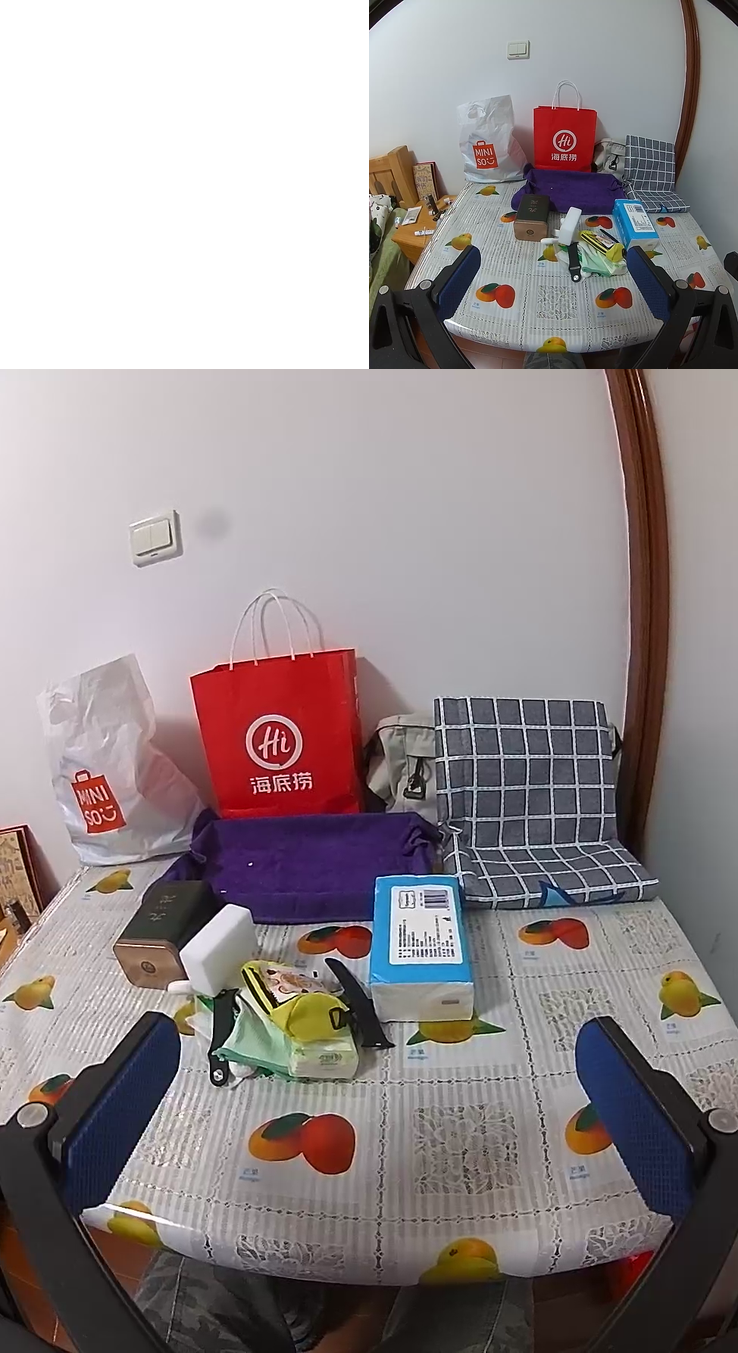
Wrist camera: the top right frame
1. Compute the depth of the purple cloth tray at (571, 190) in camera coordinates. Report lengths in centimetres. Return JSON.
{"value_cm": 62.5}
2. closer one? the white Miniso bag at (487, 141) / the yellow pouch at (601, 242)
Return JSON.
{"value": "yellow pouch"}
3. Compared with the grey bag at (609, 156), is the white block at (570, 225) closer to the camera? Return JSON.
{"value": true}
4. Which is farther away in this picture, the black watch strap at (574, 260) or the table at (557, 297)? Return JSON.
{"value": "black watch strap"}
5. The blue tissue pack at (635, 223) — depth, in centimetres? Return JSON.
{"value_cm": 40.5}
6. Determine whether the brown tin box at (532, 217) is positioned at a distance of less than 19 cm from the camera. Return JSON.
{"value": false}
